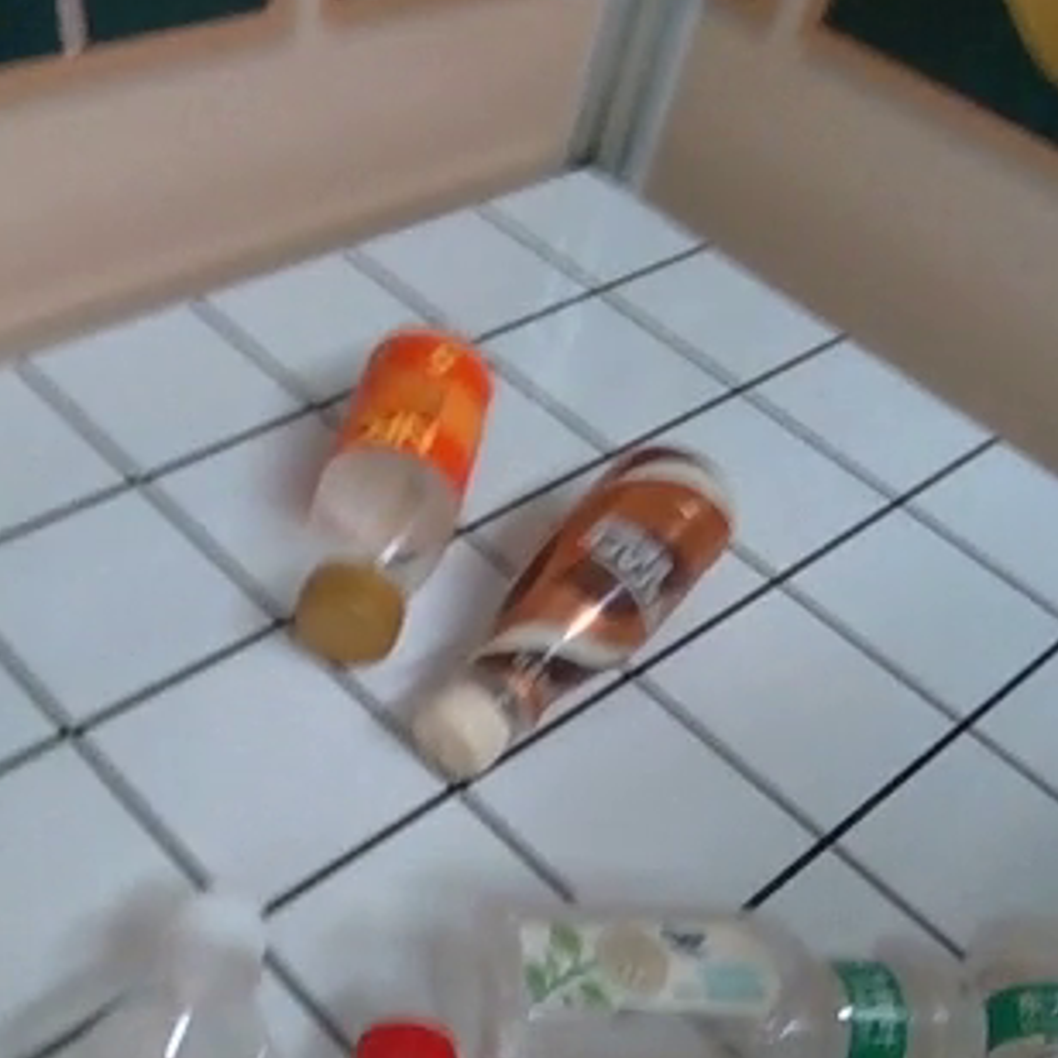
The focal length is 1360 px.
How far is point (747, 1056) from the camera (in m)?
0.404
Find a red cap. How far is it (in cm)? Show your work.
Pixel: (407, 1042)
Edge pixels: (359, 1043), (455, 1056)
Apparent size = sqrt((455 - 359)**2 + (1056 - 1043)**2) = 97 px
Physical size ~ 2.7 cm
Depth = focal length * physical size / apparent size = 1360 * 2.7 / 97 = 37.9 cm
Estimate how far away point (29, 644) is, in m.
0.514
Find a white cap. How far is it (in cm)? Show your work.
Pixel: (458, 729)
Edge pixels: (431, 760), (496, 695)
Apparent size = sqrt((496 - 431)**2 + (760 - 695)**2) = 92 px
Physical size ~ 3.4 cm
Depth = focal length * physical size / apparent size = 1360 * 3.4 / 92 = 50.3 cm
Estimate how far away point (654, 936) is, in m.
0.399
